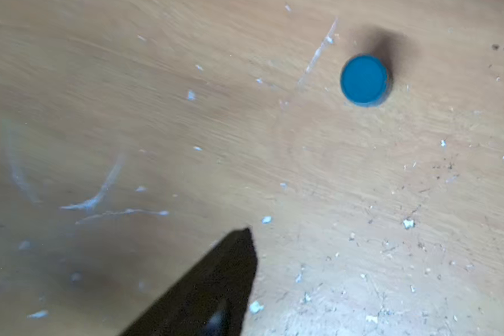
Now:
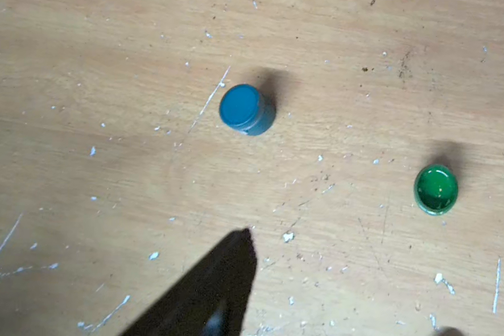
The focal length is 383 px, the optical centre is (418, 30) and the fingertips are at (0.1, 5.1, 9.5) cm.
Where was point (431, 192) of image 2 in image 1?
out of view
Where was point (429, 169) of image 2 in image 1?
out of view
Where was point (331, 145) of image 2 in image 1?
[456, 131]
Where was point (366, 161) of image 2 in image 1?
[494, 155]
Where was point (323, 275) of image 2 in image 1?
[446, 269]
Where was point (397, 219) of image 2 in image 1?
out of view
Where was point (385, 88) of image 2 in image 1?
out of view
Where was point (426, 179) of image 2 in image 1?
out of view
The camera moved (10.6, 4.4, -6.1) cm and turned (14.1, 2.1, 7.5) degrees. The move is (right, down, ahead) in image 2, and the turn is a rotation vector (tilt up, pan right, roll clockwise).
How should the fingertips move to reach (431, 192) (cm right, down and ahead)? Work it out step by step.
Match in image 1: out of view, so can't triangulate
Depth by eye ≈ 28.5 cm
Right of the camera ≈ 0.9 cm
Down from the camera ≈ 11.3 cm
From the fingertips = (right, down, depth) − fingertips = (0.9, 11.3, 28.5) − (0.1, 5.1, 9.5) = (0.8, 6.2, 19.0) cm
Would closing now pinch that exact spot? no
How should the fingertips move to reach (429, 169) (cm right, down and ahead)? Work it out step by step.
Match in image 1: out of view, so can't triangulate
Depth by eye ≈ 28.8 cm
Right of the camera ≈ 0.9 cm
Down from the camera ≈ 9.8 cm
From the fingertips = (right, down, depth) − fingertips = (0.9, 9.8, 28.8) − (0.1, 5.1, 9.5) = (0.8, 4.7, 19.3) cm
Would closing now pinch that exact spot? no
